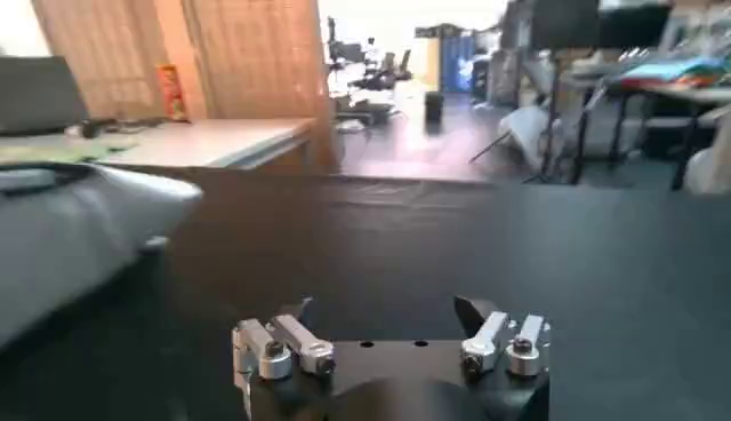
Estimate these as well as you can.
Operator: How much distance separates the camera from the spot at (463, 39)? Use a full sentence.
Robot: Seen from the camera, the spot at (463, 39) lies at a depth of 5.848 metres.
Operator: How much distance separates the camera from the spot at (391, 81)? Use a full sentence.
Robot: Seen from the camera, the spot at (391, 81) lies at a depth of 6.088 metres.
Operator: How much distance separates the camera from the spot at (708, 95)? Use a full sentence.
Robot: Seen from the camera, the spot at (708, 95) lies at a depth of 1.254 metres.
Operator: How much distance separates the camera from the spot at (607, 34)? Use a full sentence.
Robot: Seen from the camera, the spot at (607, 34) lies at a depth of 3.355 metres.
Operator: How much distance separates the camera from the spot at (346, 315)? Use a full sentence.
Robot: Seen from the camera, the spot at (346, 315) lies at a depth of 0.325 metres.
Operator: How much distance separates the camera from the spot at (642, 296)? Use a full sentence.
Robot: Seen from the camera, the spot at (642, 296) lies at a depth of 0.318 metres.
